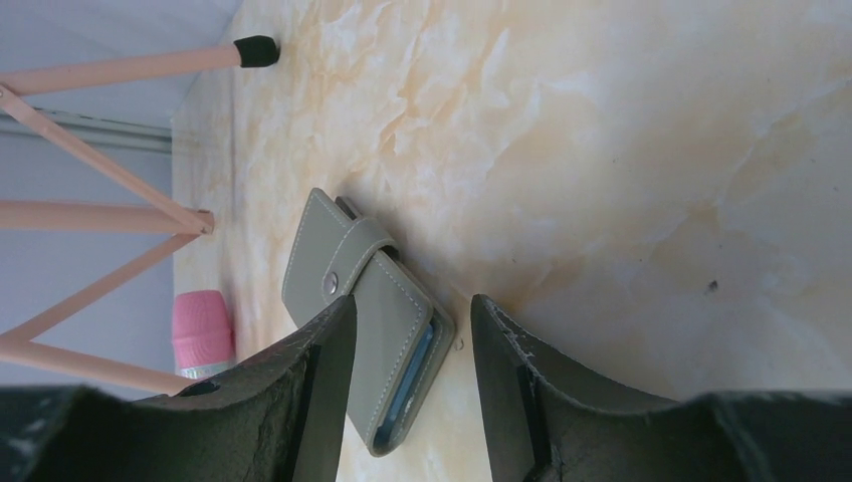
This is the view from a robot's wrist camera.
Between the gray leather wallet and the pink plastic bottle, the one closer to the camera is the gray leather wallet.
